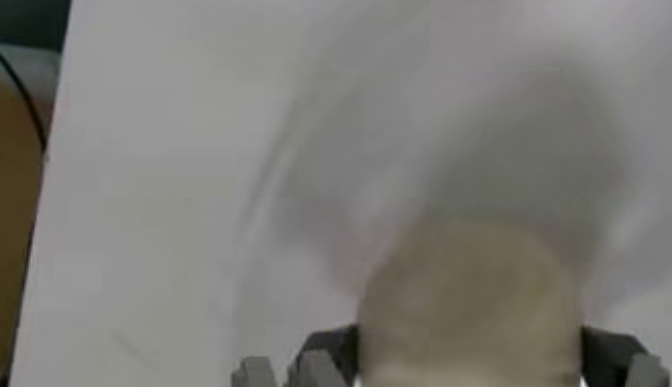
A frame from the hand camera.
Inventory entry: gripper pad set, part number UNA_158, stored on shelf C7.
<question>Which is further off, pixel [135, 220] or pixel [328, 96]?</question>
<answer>Pixel [135, 220].</answer>
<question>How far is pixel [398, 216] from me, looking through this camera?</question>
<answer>9.6 inches.</answer>
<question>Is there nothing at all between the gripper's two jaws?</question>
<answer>No, there is a rounded beige thing between them.</answer>
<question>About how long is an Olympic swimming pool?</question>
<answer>50 metres</answer>
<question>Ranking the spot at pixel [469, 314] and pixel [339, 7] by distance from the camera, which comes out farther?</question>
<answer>Pixel [339, 7].</answer>
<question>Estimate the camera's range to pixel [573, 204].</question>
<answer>9.3 inches.</answer>
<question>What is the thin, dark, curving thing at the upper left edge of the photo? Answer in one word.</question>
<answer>Cable</answer>
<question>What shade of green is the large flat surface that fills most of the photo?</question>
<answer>It's whitish grey, not green.</answer>
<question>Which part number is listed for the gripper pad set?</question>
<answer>The part number listed for the gripper pad set is UNA_158.</answer>
